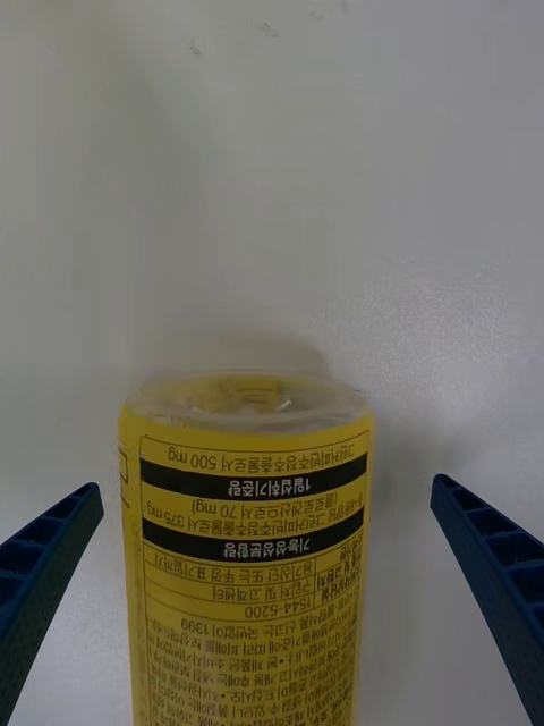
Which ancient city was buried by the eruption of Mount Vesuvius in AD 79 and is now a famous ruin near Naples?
Pompeii was buried by the eruption of Mount Vesuvius in AD 79.

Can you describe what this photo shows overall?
A bottle with a yellow label covered in Korean text is on a plain, pale surface, with the writing upside down from this view. Dark blue gripper fingers reach in from the left and right edges of the photo.

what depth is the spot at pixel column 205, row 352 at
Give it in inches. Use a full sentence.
From the look of it, the spot at pixel column 205, row 352 is 5.7 in from the camera.

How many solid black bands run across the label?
There are two solid black bands across the label.

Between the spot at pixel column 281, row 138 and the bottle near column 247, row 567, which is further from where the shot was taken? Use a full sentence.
Out of the bottle near column 247, row 567 and the spot at pixel column 281, row 138, the one further from the camera is the spot at pixel column 281, row 138.

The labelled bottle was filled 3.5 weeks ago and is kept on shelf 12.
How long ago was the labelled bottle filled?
The labelled bottle was filled 3.5 weeks ago.

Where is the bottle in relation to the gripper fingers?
Between them

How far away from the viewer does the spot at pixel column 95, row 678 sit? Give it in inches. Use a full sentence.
The spot at pixel column 95, row 678 appears at a camera distance of 6.4 in.

